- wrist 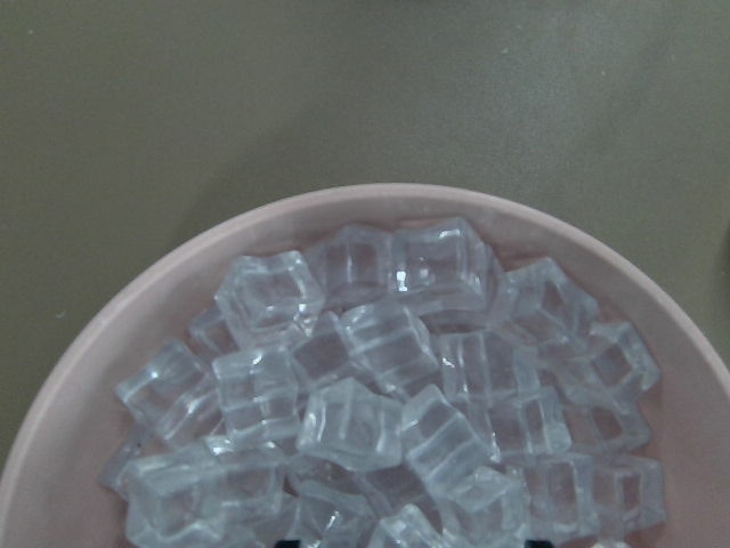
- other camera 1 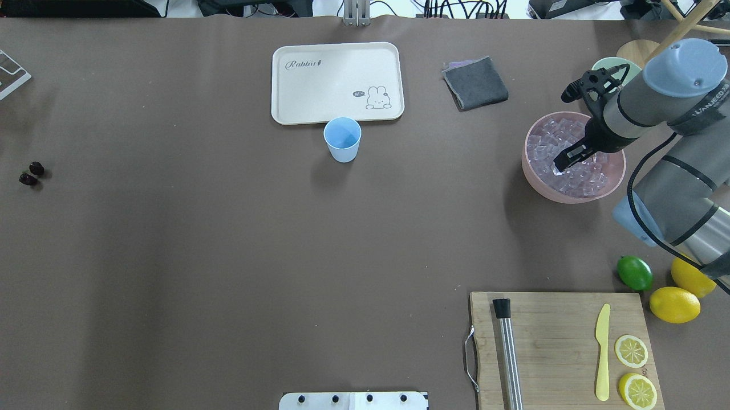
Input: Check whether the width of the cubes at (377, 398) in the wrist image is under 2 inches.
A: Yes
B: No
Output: A
